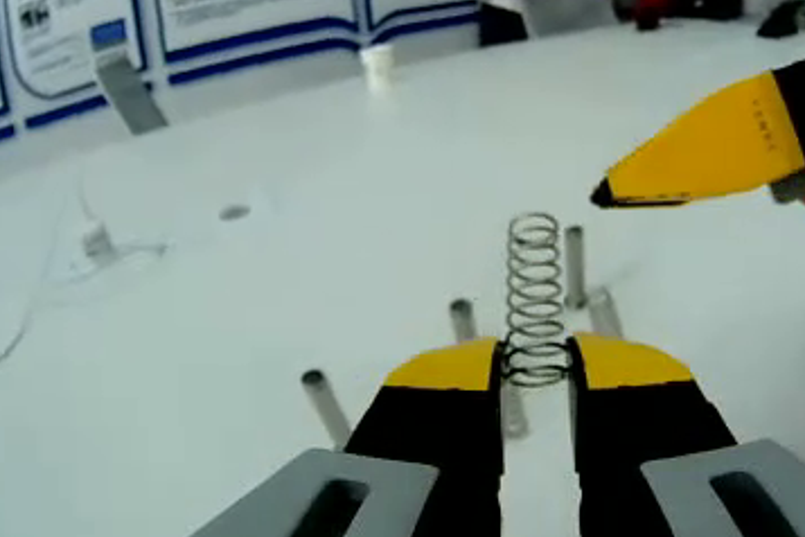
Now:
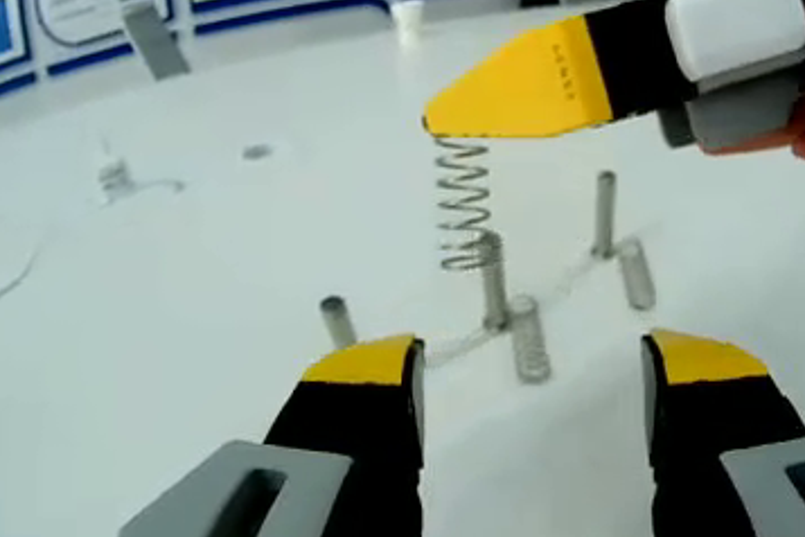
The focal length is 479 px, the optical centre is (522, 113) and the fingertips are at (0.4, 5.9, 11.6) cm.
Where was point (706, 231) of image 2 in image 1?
[677, 278]
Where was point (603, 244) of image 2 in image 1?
[575, 295]
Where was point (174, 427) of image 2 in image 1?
[176, 493]
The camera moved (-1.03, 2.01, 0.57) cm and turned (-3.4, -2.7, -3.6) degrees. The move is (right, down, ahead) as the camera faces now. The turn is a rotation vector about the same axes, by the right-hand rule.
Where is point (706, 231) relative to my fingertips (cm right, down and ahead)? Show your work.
In image 1: (677, 278)
Lens distortion: too large to triangulate
Estimated depth ≈ 31.3 cm
Right of the camera ≈ 13.0 cm
Down from the camera ≈ 8.3 cm
Offset = (right, down, depth) − fingertips = (13.0, 8.3, 31.3) − (0.4, 5.9, 11.6) = (12.6, 2.4, 19.7) cm
Between the fingers? no
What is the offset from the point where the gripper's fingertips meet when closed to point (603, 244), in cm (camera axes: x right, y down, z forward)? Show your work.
In image 1: (575, 295)
Lens distortion: too large to triangulate
Estimated depth ≈ 29.2 cm
Right of the camera ≈ 5.1 cm
Down from the camera ≈ 8.3 cm
Offset = (right, down, depth) − fingertips = (5.1, 8.3, 29.2) − (0.4, 5.9, 11.6) = (4.7, 2.4, 17.6) cm
Between the fingers? no
